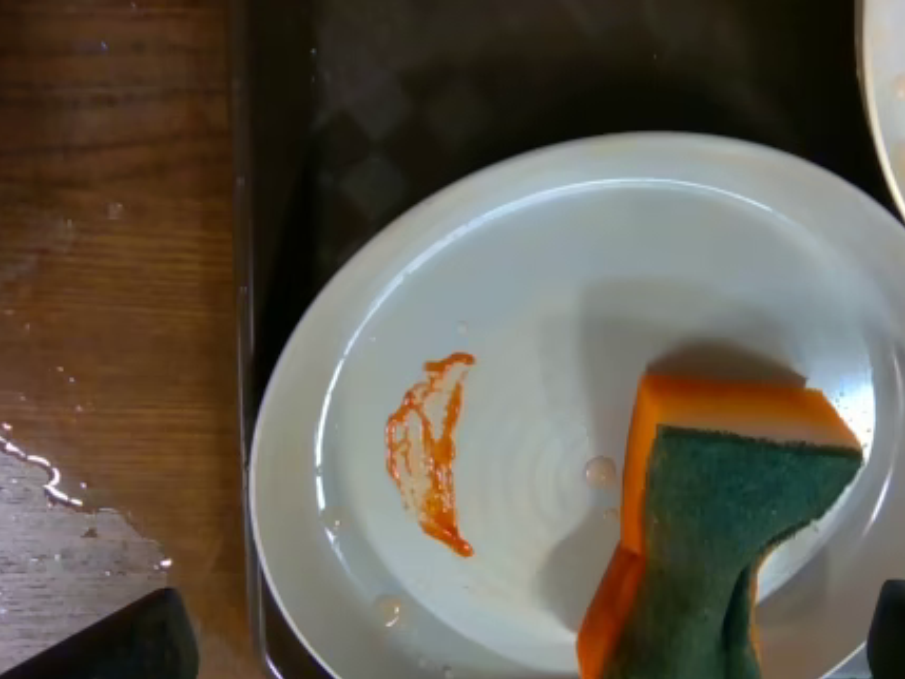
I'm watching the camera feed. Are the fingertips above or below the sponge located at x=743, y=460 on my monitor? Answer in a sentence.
The fingertips appear below the sponge located at x=743, y=460 in the 2D image.
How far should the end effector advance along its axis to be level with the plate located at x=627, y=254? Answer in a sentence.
Depth-wise, along the approach, the plate located at x=627, y=254 lies in front of the fingers by 10 centimetres.
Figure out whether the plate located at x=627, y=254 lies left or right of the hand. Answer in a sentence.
The side of the gripper that the plate located at x=627, y=254 is on is the right.
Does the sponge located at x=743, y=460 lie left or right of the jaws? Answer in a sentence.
To reach the sponge located at x=743, y=460, the hand has to go right.
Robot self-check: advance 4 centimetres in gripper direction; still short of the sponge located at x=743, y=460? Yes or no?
Yes
